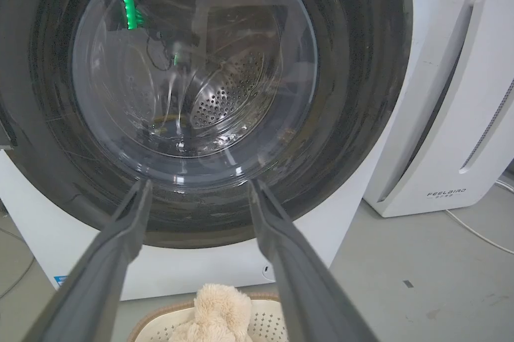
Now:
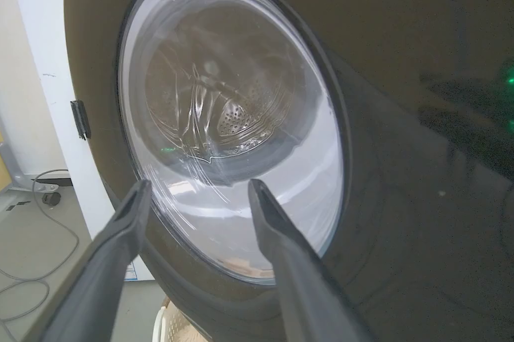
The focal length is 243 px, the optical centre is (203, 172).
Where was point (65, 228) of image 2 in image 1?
[19, 241]
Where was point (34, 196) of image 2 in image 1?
out of view
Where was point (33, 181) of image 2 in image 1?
out of view
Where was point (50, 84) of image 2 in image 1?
out of view
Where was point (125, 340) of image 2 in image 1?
out of view
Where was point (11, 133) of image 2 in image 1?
out of view
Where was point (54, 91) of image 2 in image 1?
out of view
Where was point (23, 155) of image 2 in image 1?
out of view
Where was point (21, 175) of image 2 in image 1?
out of view
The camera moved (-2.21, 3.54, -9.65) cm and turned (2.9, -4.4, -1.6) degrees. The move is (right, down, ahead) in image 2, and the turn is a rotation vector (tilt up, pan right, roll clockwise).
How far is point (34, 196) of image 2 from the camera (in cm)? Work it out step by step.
Match in image 1: out of view, so can't triangulate
Depth by eye ≈ 104.1 cm
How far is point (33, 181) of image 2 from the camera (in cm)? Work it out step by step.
Match in image 1: out of view, so can't triangulate
Depth by eye ≈ 102.1 cm
